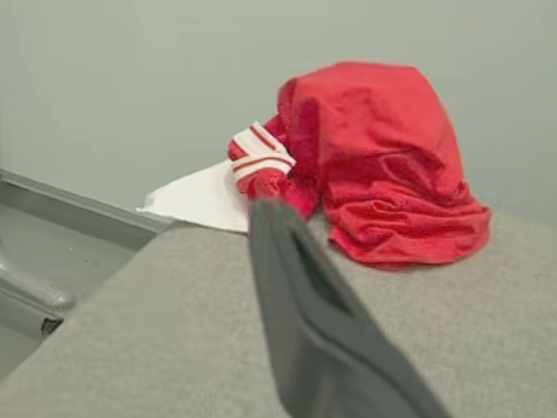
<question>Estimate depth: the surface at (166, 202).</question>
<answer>about 539 mm</answer>
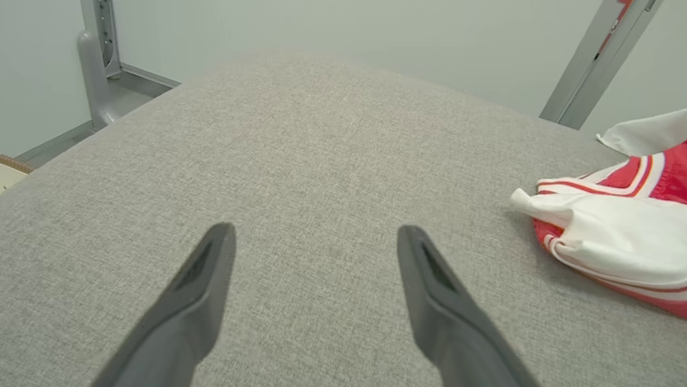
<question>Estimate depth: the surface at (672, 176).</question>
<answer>about 333 mm</answer>
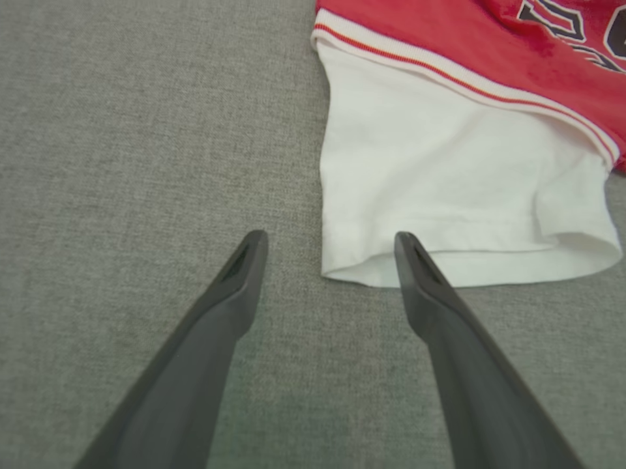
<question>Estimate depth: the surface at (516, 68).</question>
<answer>about 173 mm</answer>
